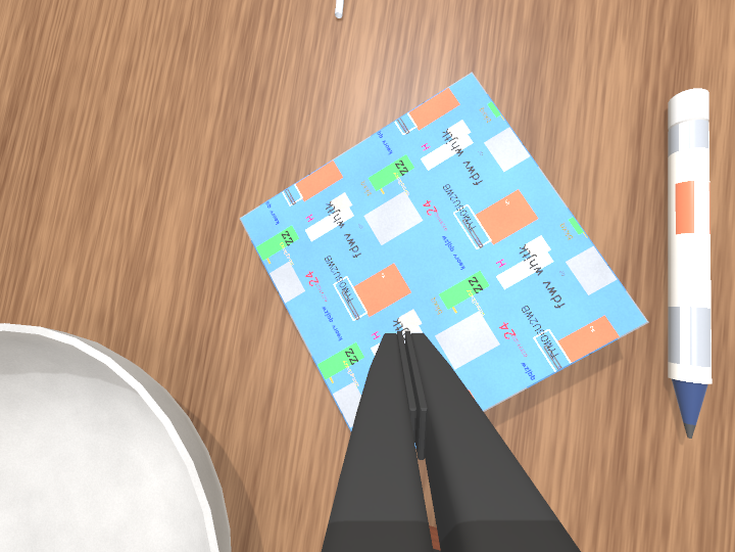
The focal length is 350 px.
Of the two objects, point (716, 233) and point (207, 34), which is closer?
point (716, 233)

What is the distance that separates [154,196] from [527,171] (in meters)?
0.190

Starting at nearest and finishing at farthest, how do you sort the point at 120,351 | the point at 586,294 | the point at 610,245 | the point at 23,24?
the point at 586,294
the point at 610,245
the point at 120,351
the point at 23,24

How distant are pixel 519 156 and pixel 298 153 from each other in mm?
107

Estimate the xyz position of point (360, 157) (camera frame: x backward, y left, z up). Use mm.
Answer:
(-150, 3, 51)

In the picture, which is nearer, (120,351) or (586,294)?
(586,294)

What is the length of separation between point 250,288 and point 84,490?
0.133 metres

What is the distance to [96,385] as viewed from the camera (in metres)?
0.174

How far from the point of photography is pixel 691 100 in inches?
5.73

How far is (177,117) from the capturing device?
0.196 metres

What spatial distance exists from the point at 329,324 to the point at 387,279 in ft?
0.101

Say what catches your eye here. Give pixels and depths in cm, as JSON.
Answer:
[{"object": "marker", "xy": [689, 253], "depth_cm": 14.1}, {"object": "box", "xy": [440, 255], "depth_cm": 14.1}, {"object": "bowl", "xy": [98, 454], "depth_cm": 17.9}]

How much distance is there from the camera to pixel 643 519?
0.473ft

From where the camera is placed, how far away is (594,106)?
163 millimetres

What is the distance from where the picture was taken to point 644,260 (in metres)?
0.154

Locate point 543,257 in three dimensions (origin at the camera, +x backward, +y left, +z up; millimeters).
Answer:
(-135, -68, 7)

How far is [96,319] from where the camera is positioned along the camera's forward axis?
0.191 m

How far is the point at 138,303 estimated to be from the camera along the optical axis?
18.8 cm
